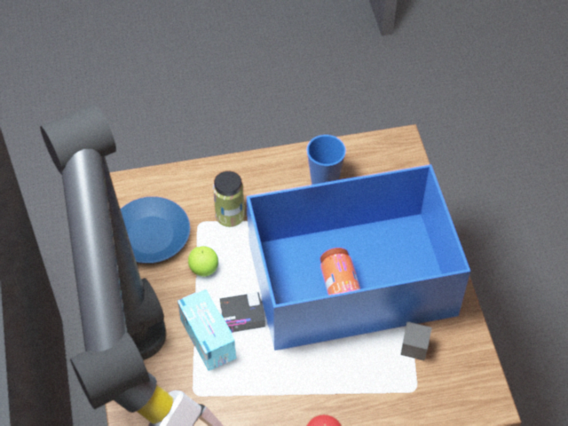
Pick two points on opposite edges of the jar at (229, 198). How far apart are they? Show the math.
Real size ≈ 6.0 cm
Endpoints: (214, 199), (243, 198)
Apparent size = √((243 − 214)² + (199 − 198)²) = 29 px
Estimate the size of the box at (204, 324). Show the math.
Real size ≈ 14.9 cm
Endpoints: (189, 295), (225, 363)
Apparent size = √((225 − 189)² + (363 − 295)²) = 77 px
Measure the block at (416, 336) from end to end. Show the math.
Real size ≈ 6.6 cm
Endpoints: (411, 358), (419, 325)
Apparent size = √((419 − 411)² + (358 − 325)²) = 34 px
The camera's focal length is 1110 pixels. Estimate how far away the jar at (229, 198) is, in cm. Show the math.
Distance from the camera = focal length × real size / apparent size = 1110 × 6.0 / 29 = 229.7 cm
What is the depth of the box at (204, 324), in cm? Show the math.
Distance from the camera = focal length × real size / apparent size = 1110 × 14.9 / 77 = 214.8 cm
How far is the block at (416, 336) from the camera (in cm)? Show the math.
Distance from the camera = focal length × real size / apparent size = 1110 × 6.6 / 34 = 215.5 cm
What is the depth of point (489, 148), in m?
3.265
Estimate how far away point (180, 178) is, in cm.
244.0
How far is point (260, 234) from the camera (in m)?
2.316
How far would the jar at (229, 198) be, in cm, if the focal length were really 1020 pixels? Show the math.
Distance from the camera = focal length × real size / apparent size = 1020 × 6.0 / 29 = 211.0 cm
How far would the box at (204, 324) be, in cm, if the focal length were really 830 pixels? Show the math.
Distance from the camera = focal length × real size / apparent size = 830 × 14.9 / 77 = 160.6 cm
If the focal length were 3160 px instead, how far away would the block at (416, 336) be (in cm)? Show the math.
Distance from the camera = focal length × real size / apparent size = 3160 × 6.6 / 34 = 613.4 cm
